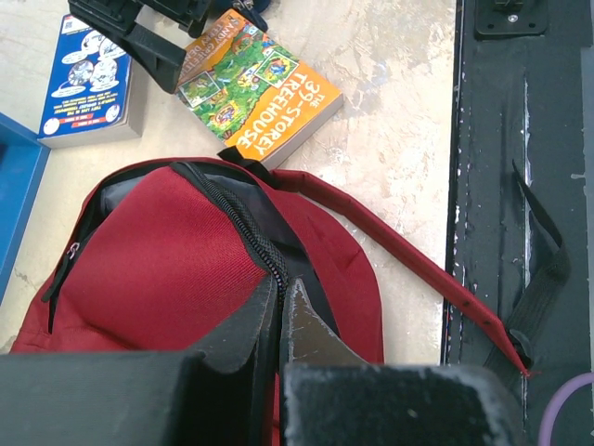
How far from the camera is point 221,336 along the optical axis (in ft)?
0.278

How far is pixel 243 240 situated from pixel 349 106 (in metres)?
0.271

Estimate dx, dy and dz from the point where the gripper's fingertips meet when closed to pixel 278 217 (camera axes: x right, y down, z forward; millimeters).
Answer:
(-10, -30, 121)

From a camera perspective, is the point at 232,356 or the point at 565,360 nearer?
the point at 232,356

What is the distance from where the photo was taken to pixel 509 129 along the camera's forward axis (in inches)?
14.14

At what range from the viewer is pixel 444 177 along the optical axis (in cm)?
36.3

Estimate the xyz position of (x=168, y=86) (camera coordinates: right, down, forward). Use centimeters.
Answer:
(-15.0, -15.5, 40.0)

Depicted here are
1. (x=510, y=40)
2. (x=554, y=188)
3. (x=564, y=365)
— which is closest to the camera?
(x=564, y=365)

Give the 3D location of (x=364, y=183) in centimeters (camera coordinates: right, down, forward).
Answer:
(6.4, -4.4, 37.6)

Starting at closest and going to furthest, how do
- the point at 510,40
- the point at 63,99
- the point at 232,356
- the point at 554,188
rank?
1. the point at 232,356
2. the point at 554,188
3. the point at 510,40
4. the point at 63,99

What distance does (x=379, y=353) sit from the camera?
29.1 cm

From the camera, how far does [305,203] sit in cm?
33.1

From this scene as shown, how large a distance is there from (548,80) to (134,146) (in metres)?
0.468

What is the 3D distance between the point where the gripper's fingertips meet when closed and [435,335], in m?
0.229

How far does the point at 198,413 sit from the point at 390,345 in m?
0.315

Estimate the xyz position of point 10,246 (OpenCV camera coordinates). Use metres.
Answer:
(-0.348, 0.025, 0.425)

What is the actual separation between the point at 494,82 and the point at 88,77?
0.481 m

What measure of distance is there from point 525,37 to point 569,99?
0.086 meters

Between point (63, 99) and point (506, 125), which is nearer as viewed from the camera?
point (506, 125)

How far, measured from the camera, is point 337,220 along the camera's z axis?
0.337 m

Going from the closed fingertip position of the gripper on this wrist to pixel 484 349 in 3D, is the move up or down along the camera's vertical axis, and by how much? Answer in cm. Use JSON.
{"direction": "down", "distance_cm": 8.3}

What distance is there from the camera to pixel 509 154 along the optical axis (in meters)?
0.352

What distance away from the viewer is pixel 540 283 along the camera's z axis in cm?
31.3

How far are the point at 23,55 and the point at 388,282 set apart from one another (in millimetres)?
610

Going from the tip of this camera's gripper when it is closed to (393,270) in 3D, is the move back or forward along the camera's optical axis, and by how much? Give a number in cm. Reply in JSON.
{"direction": "forward", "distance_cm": 19.8}

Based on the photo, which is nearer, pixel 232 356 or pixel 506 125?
pixel 232 356

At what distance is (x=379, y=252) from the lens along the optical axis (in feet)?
1.160
